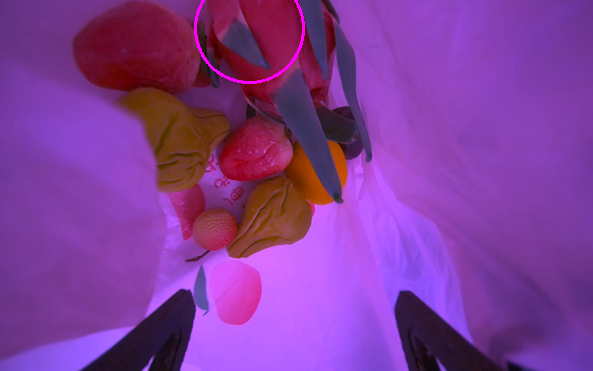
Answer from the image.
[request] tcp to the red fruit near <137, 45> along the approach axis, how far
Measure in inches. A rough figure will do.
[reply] 3 inches.
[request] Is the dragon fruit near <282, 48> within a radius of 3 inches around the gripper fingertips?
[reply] Nope.
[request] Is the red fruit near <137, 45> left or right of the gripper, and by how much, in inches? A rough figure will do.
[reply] Left by 4 inches.
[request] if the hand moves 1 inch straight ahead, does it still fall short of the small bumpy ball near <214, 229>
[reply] Yep.
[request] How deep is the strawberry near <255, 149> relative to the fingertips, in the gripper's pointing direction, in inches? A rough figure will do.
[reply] 5 inches.
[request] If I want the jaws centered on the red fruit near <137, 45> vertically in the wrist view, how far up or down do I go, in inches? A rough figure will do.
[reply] Up by 4 inches.
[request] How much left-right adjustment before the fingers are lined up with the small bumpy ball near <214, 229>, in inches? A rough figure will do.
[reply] Left by 3 inches.
